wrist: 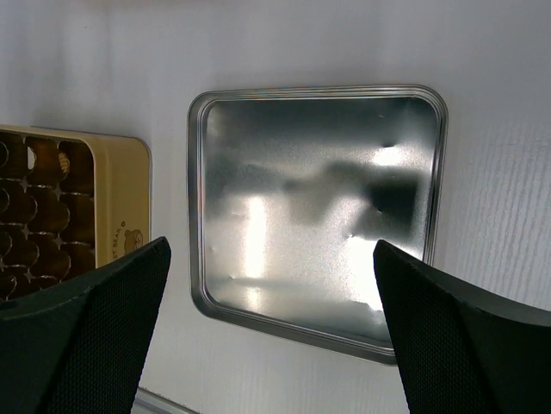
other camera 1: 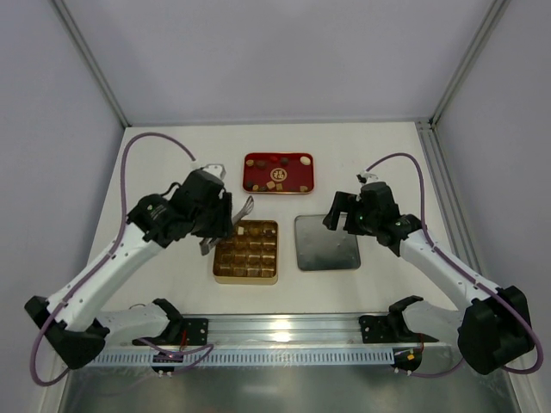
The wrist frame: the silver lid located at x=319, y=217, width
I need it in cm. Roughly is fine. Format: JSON {"answer_cm": 19}
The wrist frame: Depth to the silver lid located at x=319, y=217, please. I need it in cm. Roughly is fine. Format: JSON {"answer_cm": 25}
